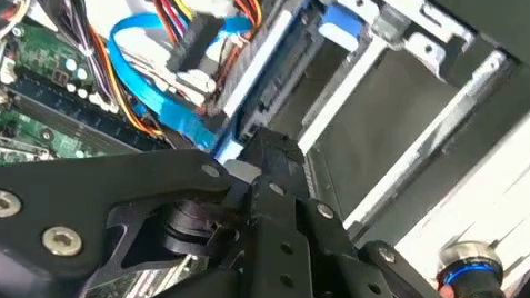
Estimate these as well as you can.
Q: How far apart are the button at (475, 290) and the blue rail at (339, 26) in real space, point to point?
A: 34 centimeters
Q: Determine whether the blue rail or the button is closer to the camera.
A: The blue rail
